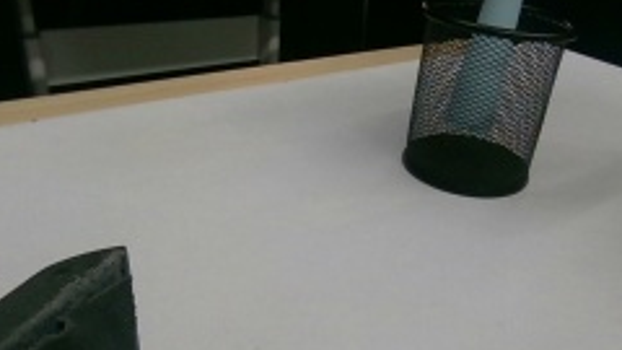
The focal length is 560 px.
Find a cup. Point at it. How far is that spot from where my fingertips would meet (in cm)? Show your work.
Where the fingertips would meet: at (408, 267), depth ≈ 11.4 cm
Cup: at (488, 71), depth ≈ 30.6 cm
Forward = object depth - fingertip depth = 30.6 - 11.4 = 19.2 cm
Right of the fingertips ≈ 6.0 cm
Down from the fingertips ≈ -9.4 cm
Straight-line distance = √(forward² + right² + down²) = √(19.2² + 6.0² + (-9.4)²) = 22.2 cm
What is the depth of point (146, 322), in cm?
22.3
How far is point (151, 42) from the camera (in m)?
1.75
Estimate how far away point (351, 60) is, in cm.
62.8
